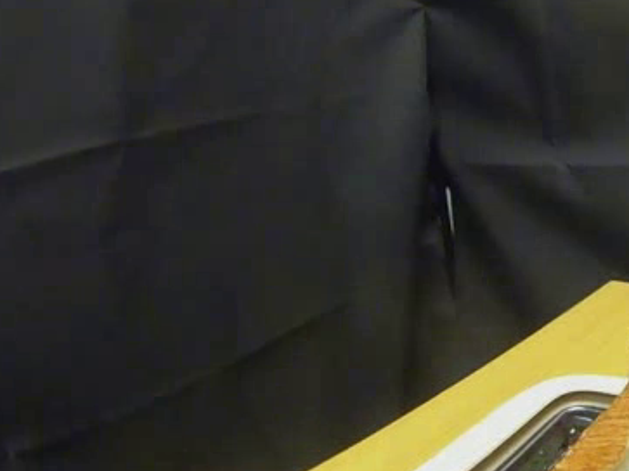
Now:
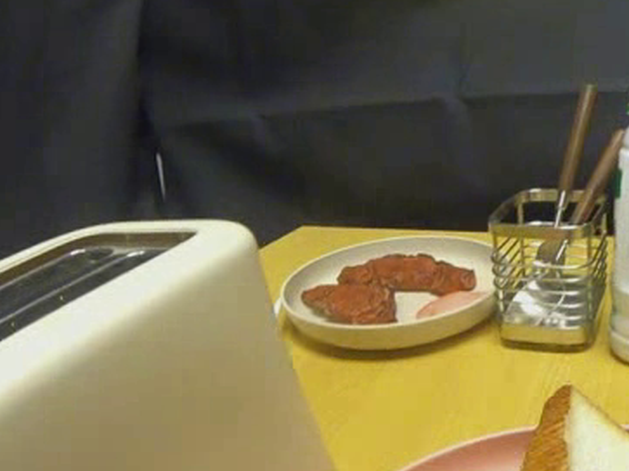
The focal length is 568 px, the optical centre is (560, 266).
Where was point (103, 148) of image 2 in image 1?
[398, 185]
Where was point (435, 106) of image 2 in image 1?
out of view
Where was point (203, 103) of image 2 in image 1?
[503, 146]
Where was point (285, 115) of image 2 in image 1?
[595, 167]
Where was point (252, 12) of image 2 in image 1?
[553, 60]
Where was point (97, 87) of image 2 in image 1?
[384, 122]
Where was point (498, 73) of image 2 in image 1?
out of view
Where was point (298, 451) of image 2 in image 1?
out of view
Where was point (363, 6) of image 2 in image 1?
out of view
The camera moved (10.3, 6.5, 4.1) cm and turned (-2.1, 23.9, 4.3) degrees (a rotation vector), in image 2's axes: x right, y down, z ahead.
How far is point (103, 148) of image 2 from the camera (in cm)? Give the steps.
Same point in image 1: (398, 185)
Lens distortion: too large to triangulate
Depth ≈ 72.1 cm
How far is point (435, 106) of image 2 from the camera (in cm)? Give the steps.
Same point in image 1: out of view, so can't triangulate
Depth ≈ 71.4 cm
